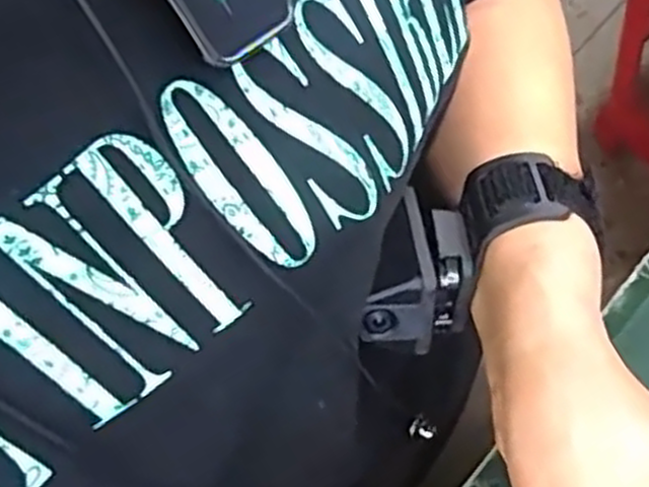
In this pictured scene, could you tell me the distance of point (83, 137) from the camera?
0.20 meters

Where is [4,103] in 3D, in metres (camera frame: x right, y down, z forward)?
(-0.061, -0.028, 0.189)

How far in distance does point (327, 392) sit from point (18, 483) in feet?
0.31

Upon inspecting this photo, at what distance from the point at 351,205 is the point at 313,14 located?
0.179 ft

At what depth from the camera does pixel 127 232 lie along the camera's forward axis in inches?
8.65

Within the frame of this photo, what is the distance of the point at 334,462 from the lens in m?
0.31

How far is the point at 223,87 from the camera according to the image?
0.712ft

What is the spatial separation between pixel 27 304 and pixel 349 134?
0.09 m

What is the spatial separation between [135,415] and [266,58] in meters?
0.10

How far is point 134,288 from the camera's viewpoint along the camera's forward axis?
0.23 m

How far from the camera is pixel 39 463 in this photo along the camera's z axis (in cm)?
22.3

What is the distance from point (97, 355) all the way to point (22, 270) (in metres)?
0.03

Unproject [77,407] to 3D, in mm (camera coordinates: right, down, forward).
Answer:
(-57, 41, 224)

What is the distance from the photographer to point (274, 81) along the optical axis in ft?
0.73

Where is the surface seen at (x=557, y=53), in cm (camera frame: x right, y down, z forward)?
(10.0, -8.3, 33.3)

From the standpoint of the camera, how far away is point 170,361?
0.23 meters

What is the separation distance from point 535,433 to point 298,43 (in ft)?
0.41

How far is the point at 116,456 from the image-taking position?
9.35 inches
